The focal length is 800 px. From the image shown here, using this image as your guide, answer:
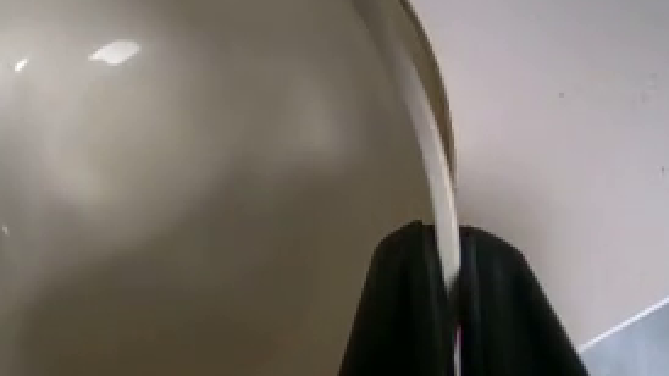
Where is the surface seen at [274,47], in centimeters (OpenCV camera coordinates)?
(-1.2, -2.8, 16.5)

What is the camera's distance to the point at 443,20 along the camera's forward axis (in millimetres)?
197

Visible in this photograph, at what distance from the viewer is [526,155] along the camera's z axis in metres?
0.184

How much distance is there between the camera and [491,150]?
187 millimetres

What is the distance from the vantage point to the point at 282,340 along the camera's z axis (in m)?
0.174

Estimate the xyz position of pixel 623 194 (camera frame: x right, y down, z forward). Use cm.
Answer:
(6.4, 0.1, 17.3)

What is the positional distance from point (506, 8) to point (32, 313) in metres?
0.130

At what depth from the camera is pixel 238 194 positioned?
17.7 centimetres

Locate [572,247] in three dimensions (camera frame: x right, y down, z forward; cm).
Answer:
(5.4, 1.4, 17.6)

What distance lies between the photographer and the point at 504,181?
18.5 centimetres

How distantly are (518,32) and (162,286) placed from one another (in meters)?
0.101

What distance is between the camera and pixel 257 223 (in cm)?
17.6

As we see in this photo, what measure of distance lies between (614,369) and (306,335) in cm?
43.5

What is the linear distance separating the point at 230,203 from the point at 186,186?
0.036 feet

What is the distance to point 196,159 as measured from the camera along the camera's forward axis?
0.179m

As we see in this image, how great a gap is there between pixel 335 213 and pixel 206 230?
34 millimetres

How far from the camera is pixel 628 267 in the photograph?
0.170m

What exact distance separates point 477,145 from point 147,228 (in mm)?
78
